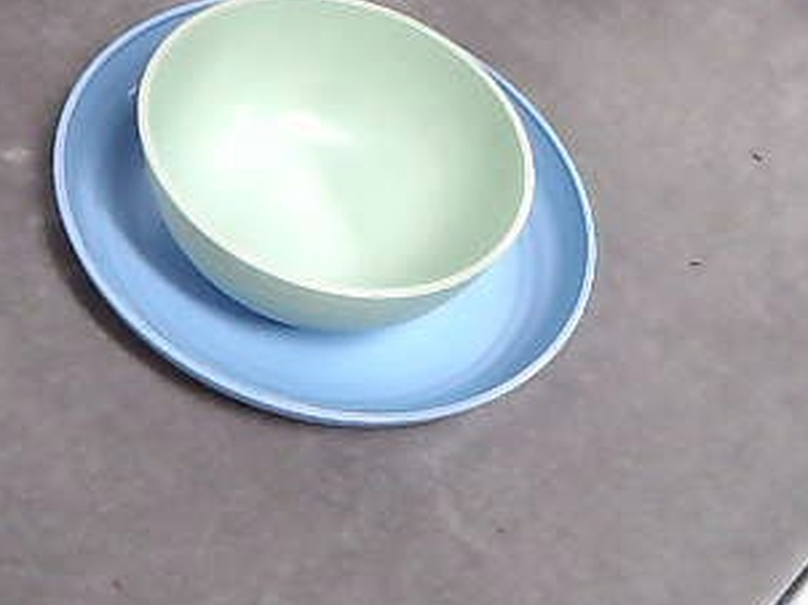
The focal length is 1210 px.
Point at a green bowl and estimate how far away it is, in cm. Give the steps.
Pixel: (338, 153)
Edges: (217, 4), (441, 302)
Span in pixels = √((441 - 217)² + (302 - 4)²) = 373 px
True span ≈ 13.3 cm
Distance from the camera = focal length · true span / span in pixels = 1210 · 13.3 / 373 = 43.1 cm
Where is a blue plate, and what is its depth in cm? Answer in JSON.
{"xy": [445, 362], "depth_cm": 43.1}
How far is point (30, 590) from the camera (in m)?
0.357
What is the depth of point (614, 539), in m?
0.420
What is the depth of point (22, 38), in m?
0.475
